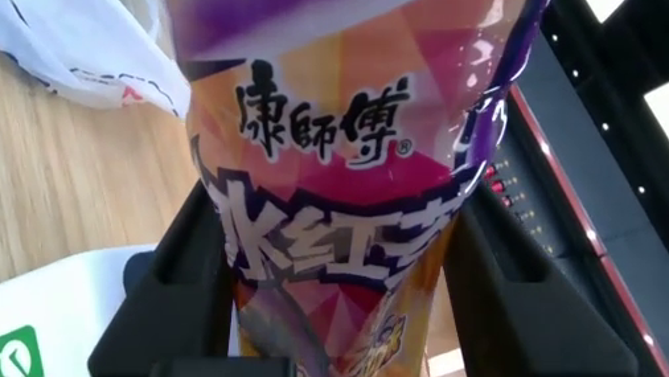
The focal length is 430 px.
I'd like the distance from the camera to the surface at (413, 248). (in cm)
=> 8.0
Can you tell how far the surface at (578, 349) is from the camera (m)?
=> 0.067
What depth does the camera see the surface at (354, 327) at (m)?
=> 0.089
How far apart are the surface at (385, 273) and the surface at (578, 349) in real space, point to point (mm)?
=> 32
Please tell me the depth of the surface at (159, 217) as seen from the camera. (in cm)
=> 27.1
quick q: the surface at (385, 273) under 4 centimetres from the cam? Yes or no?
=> no
